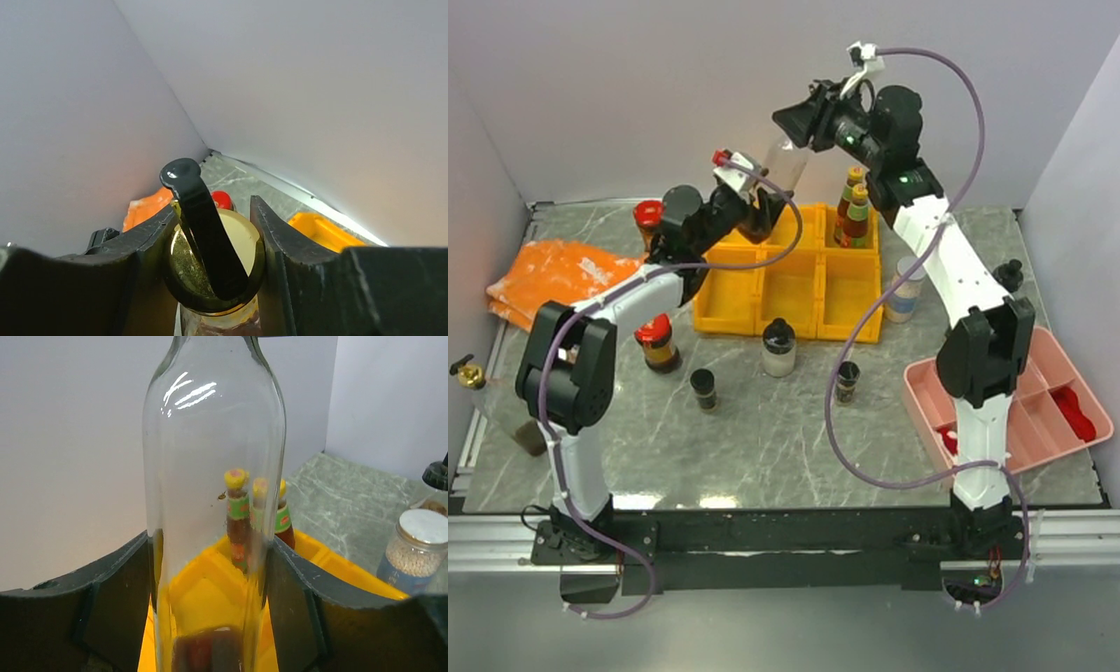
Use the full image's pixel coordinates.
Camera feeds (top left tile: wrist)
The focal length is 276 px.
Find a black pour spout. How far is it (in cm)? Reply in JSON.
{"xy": [203, 217], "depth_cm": 8.1}
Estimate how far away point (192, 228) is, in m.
0.081
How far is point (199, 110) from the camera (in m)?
0.719
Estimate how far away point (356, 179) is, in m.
0.447
